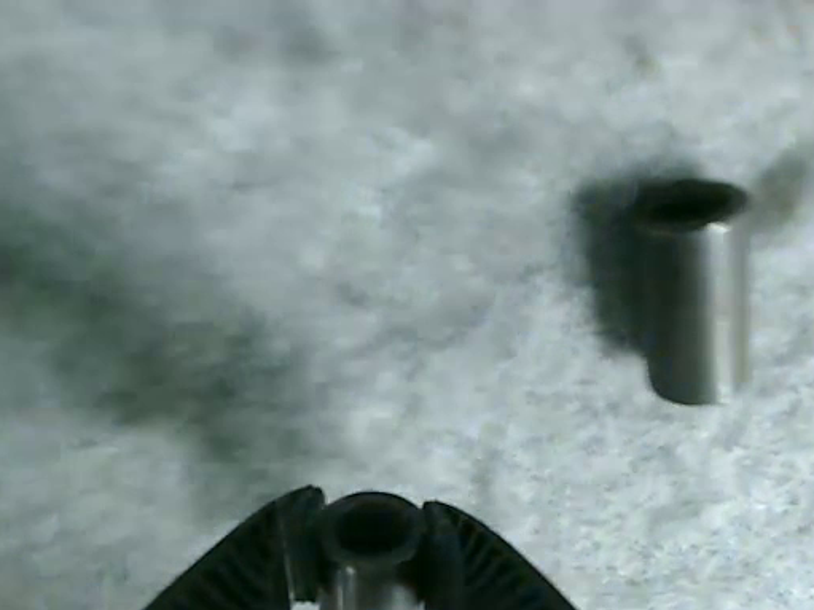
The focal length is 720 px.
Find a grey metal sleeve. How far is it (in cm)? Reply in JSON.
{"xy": [690, 222], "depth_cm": 11.0}
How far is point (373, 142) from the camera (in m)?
0.109
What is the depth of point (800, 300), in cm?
13.1
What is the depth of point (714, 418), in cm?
14.6
